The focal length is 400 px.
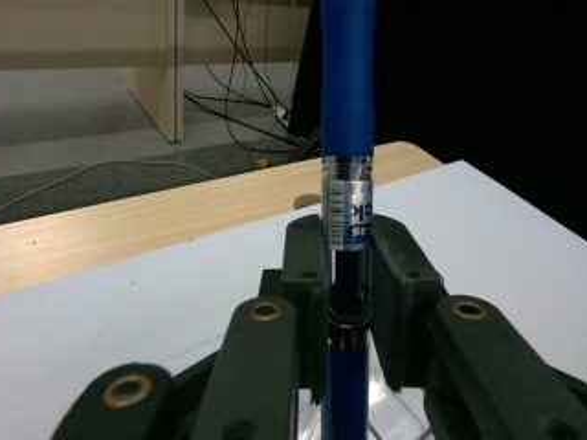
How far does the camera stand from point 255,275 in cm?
32.0

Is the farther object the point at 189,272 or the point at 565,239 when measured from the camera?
the point at 565,239

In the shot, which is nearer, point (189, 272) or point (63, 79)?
point (189, 272)

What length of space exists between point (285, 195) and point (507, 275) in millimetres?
241

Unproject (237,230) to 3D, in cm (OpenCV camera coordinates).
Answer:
(-4.9, 0.9, 35.9)

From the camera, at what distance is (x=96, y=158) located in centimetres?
155.4

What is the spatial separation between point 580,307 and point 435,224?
5.96 inches

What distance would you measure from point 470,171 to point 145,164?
1.339 metres

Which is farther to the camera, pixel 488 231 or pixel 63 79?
pixel 63 79

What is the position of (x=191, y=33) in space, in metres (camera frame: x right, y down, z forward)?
(-0.379, -0.696, 1.499)

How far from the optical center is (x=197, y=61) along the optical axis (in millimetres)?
1574

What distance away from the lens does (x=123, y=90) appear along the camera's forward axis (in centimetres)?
201.6

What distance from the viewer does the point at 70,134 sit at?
5.375 feet

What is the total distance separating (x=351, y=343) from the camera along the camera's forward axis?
3.65 inches

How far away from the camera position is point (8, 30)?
3.943 ft

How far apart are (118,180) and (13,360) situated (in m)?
1.349

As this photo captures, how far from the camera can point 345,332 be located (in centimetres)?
9.3
